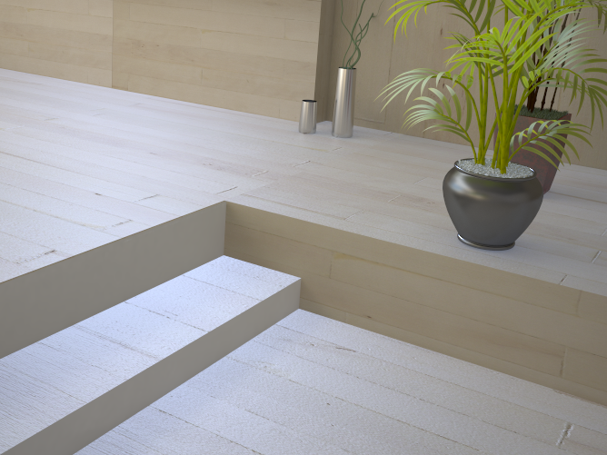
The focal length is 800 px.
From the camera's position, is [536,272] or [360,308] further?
[360,308]

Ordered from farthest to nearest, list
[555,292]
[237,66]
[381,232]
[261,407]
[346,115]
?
1. [237,66]
2. [346,115]
3. [381,232]
4. [555,292]
5. [261,407]

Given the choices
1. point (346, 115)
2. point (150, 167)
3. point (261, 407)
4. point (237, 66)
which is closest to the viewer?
point (261, 407)

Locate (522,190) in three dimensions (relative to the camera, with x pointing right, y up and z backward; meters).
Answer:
(0.55, 0.09, -2.03)

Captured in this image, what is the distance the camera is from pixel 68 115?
3.39 meters

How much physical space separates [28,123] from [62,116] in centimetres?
19

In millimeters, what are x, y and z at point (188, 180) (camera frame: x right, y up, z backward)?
(-368, 151, -2565)

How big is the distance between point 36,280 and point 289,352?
0.66m

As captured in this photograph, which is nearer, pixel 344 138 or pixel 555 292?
pixel 555 292

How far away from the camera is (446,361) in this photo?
2108 millimetres

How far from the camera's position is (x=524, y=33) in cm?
197

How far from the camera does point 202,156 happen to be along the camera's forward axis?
2874 millimetres

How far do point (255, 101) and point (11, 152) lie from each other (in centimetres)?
128

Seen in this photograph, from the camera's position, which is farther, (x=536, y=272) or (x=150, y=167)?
(x=150, y=167)

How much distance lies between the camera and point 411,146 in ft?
10.8

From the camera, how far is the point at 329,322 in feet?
7.45

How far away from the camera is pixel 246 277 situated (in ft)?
7.50

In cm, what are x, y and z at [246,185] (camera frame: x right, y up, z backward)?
(-18, 13, -255)

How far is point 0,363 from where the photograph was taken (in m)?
1.73

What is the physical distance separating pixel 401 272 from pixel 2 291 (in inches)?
39.3

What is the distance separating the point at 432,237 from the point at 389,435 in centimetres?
62

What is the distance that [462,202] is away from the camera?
6.78ft

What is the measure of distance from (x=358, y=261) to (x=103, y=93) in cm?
225
